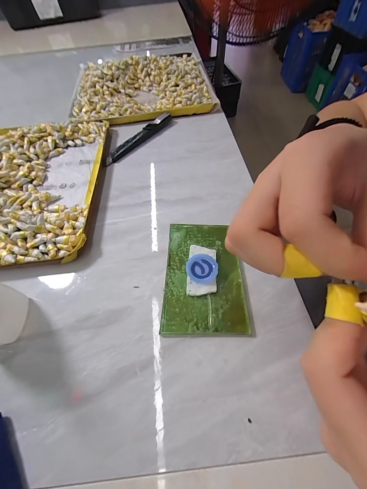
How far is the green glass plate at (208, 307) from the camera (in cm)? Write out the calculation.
Edge pixels: (205, 225), (205, 335)
Real size ≈ 9.9 cm
Size in pixels = 335 - 225 = 110 px
Focal length ≈ 210 px
Depth = focal length · real size / size in pixels = 210 · 9.9 / 110 = 18.9 cm
